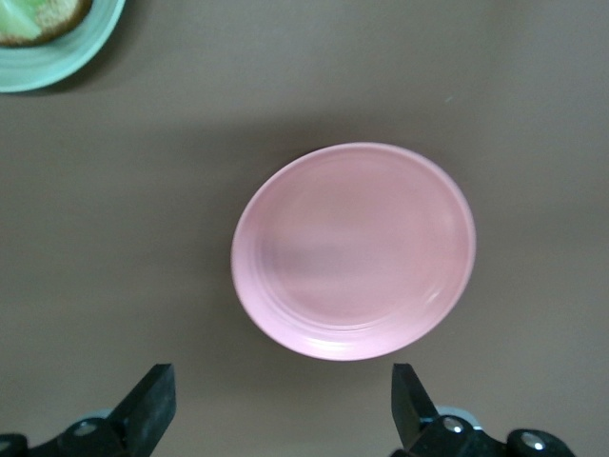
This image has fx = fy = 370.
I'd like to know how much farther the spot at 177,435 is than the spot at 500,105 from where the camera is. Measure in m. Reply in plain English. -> The spot at 177,435 sits 0.115 m further back.
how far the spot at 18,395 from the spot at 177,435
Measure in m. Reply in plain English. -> Close to 0.161 m.
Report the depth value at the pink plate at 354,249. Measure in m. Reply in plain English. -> That's 0.322 m.
